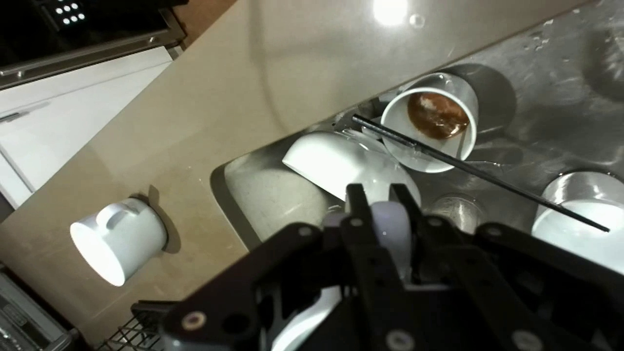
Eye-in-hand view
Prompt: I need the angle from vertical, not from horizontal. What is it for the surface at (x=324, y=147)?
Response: 24 degrees

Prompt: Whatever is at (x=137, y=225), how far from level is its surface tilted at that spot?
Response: 81 degrees

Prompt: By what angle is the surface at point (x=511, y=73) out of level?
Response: 2 degrees

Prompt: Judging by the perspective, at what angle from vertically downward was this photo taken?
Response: 44 degrees

